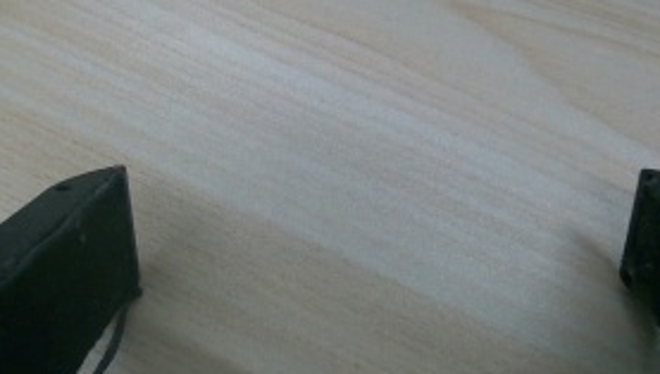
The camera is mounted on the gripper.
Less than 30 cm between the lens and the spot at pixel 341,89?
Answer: Yep.
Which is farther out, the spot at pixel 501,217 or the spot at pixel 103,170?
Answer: spot at pixel 501,217
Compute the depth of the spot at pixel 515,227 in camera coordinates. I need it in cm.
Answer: 10.3
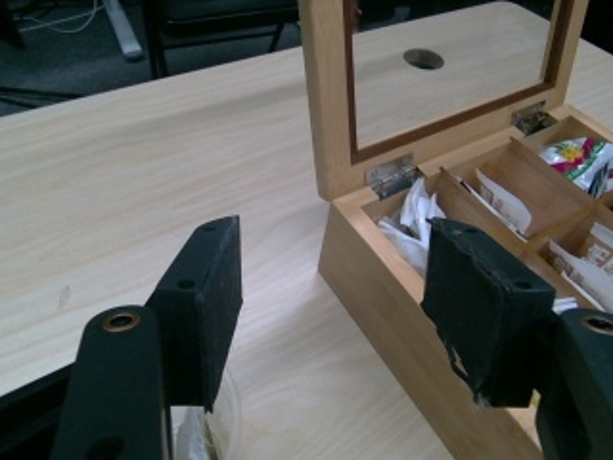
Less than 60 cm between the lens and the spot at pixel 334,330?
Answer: Yep.
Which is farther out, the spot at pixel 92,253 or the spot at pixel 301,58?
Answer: spot at pixel 301,58
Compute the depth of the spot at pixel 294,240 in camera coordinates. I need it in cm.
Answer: 31.9
